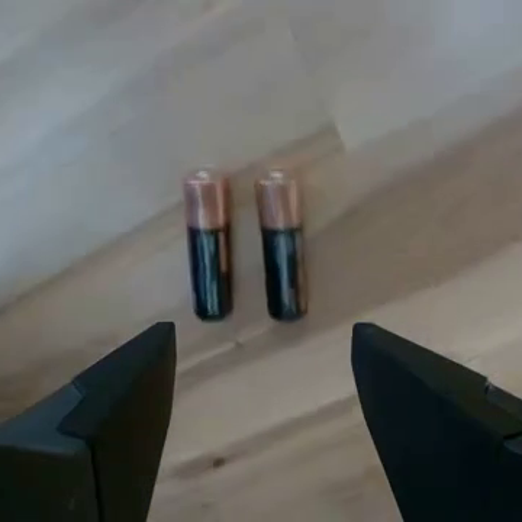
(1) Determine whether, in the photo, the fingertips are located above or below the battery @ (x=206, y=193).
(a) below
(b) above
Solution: a
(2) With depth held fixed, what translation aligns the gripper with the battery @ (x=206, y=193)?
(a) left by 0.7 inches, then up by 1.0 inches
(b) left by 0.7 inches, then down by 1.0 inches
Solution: a
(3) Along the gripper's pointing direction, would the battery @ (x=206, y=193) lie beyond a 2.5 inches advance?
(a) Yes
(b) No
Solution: b
